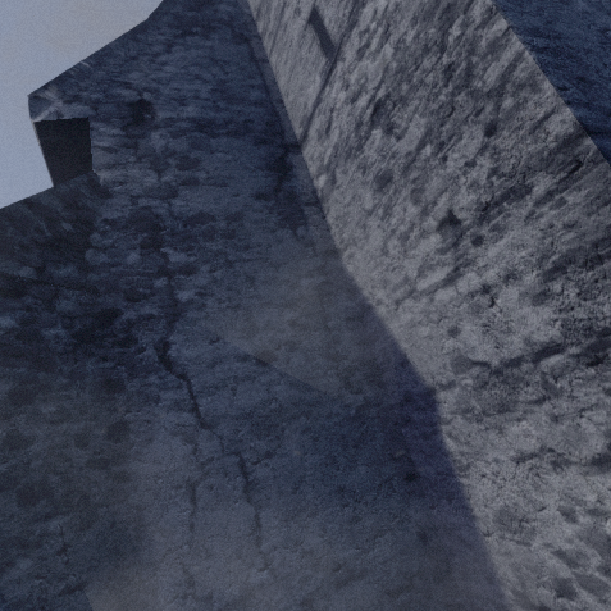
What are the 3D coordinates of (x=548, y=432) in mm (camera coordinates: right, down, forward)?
(1403, 729, 2529)

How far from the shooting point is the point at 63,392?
288 centimetres

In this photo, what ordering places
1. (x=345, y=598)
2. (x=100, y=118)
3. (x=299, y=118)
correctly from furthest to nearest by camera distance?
(x=299, y=118)
(x=100, y=118)
(x=345, y=598)

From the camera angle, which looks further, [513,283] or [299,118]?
[299,118]

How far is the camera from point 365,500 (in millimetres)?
3511

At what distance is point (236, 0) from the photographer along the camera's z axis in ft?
19.5

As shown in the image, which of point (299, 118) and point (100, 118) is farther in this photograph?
point (299, 118)

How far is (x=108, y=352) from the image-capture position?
3.31 m

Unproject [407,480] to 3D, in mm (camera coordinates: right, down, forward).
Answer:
(872, 1508, 3691)

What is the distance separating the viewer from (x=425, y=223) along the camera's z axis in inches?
126

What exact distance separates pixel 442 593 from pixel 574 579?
3.98 ft

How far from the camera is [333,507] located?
3.41 m

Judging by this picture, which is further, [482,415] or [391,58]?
[391,58]

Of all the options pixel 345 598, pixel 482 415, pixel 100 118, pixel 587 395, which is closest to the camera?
pixel 587 395

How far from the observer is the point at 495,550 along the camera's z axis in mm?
3044

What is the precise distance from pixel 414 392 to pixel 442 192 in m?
1.68

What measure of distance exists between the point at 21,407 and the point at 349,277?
308 cm

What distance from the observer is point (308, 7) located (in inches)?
173

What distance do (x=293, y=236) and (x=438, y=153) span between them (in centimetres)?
184

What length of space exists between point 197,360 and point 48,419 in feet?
3.94

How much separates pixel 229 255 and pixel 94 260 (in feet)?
4.14

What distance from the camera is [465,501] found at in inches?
128

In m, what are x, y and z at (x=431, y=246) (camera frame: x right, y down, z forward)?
(0.95, -0.46, 3.19)
